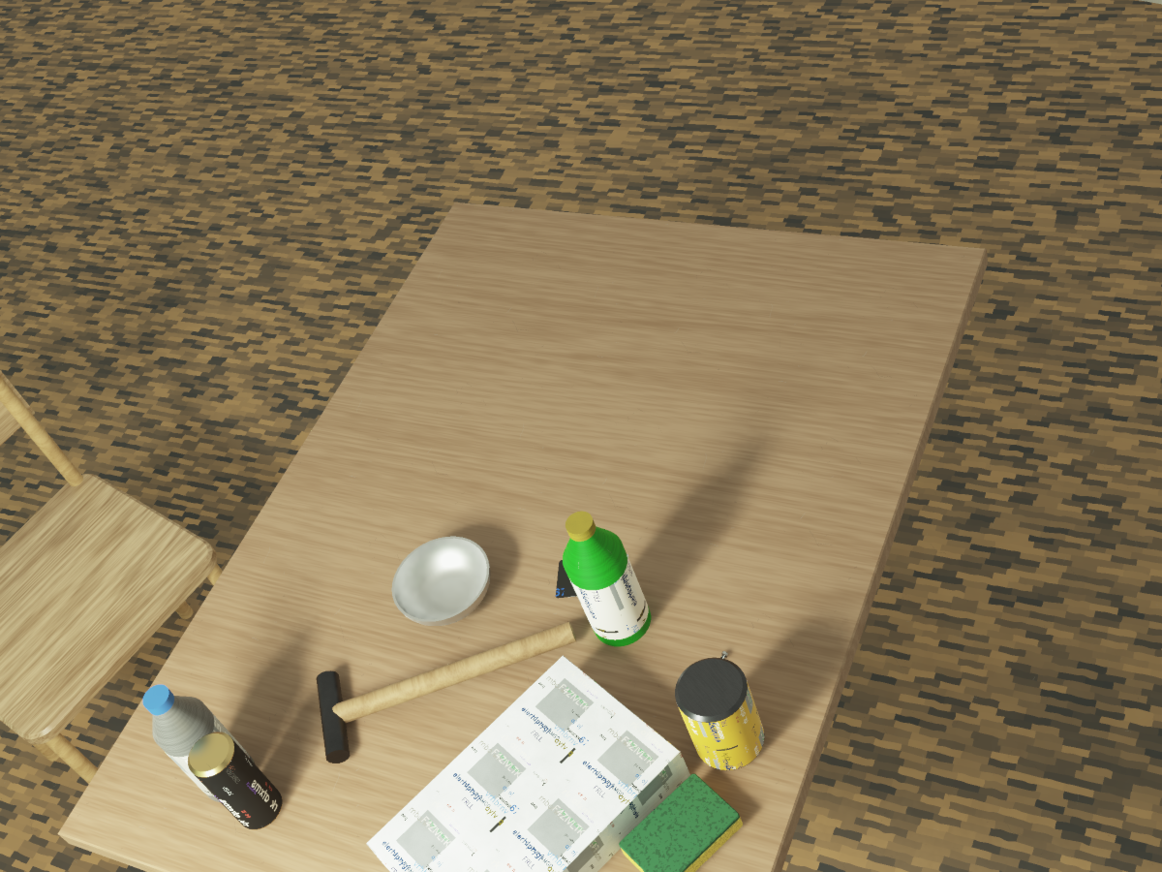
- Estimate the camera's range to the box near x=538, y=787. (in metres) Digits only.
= 1.52
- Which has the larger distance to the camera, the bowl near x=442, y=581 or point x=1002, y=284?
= point x=1002, y=284
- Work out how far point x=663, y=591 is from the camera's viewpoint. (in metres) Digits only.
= 1.71
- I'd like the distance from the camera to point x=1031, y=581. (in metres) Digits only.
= 2.64
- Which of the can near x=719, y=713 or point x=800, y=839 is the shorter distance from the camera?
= can near x=719, y=713
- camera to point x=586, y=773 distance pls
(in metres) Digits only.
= 1.52
